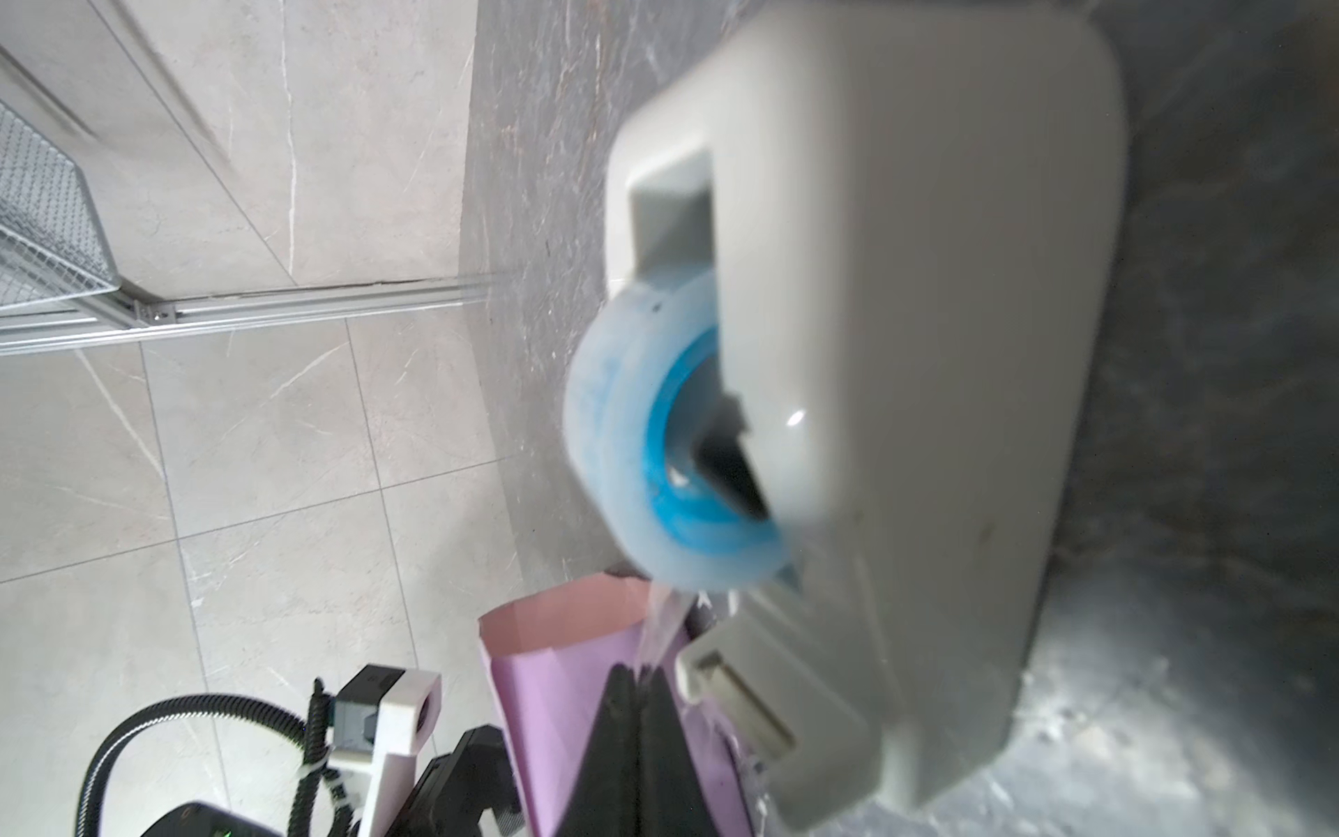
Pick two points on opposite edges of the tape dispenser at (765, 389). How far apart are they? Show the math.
True span: about 7.2 cm
Opposite edges: (575, 353), (1071, 448)
Apparent span = sqrt((1071 - 575)^2 + (448 - 353)^2) = 505 px
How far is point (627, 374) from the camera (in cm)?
5.8
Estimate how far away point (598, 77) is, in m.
0.180
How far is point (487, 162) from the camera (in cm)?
37.9
